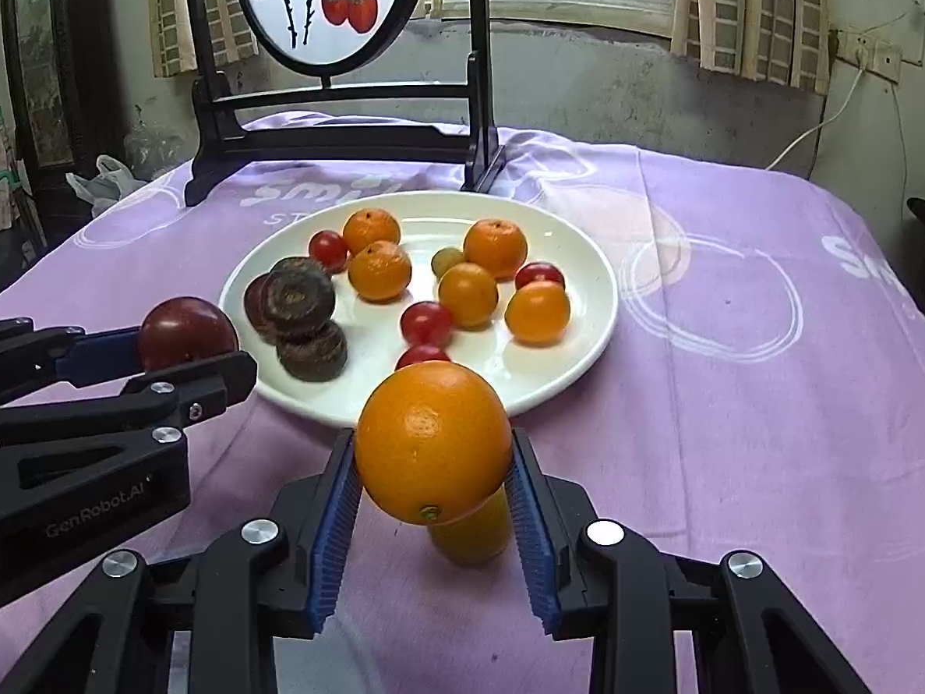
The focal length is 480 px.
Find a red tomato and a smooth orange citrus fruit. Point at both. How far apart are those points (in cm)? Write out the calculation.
Red tomato: pixel (425, 322), depth ≈ 27.2 cm
Smooth orange citrus fruit: pixel (468, 294), depth ≈ 28.4 cm
Offset across the image ≈ 3.0 cm
Depth offset = 28.4 - 27.2 = 1.2 cm
Total distance = √(offset across the image² + depth offset²) = √(3.0² + 1.2²) = 3.2 cm
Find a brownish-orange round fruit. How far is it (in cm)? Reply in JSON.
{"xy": [433, 428], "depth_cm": 9.9}
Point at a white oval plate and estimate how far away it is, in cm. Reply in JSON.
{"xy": [524, 375], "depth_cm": 26.4}
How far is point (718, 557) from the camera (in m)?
0.170
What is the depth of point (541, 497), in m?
0.087
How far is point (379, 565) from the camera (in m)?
0.188
